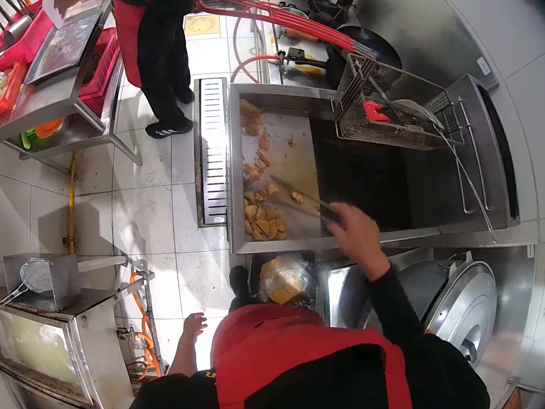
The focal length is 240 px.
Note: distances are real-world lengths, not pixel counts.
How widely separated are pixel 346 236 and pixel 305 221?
0.178 meters

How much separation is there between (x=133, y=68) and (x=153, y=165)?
0.681 metres

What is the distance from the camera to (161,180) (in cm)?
129.0

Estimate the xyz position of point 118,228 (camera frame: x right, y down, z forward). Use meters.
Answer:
(-0.925, 0.145, 1.204)

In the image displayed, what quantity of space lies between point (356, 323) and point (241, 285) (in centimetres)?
74.5

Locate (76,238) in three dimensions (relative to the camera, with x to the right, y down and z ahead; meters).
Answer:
(-1.222, 0.207, 1.091)

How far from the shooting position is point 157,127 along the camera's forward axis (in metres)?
1.216

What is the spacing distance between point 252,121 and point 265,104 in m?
0.067

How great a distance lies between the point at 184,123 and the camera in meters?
1.289

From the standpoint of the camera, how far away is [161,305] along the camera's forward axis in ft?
3.872

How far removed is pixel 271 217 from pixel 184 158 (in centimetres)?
100.1

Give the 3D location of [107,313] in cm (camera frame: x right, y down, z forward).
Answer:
(-54.8, 37.3, 59.2)

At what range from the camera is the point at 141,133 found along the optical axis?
1295mm

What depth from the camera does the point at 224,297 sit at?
4.153ft

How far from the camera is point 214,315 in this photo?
4.107ft

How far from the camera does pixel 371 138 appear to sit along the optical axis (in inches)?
20.03

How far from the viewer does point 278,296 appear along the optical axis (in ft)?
3.195
